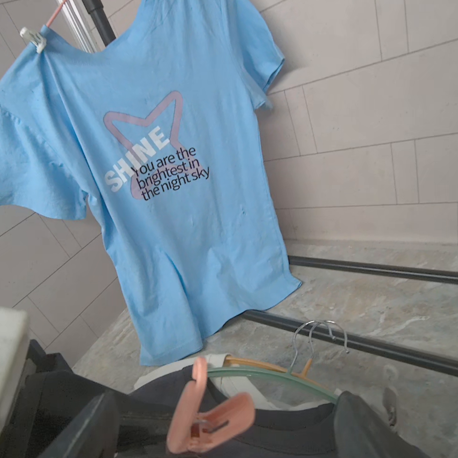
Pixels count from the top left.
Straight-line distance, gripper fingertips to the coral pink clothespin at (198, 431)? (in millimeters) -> About 99 mm straight-line.
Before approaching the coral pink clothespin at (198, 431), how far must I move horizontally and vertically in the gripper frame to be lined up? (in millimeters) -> Move the gripper 15 mm to the left and 85 mm down.
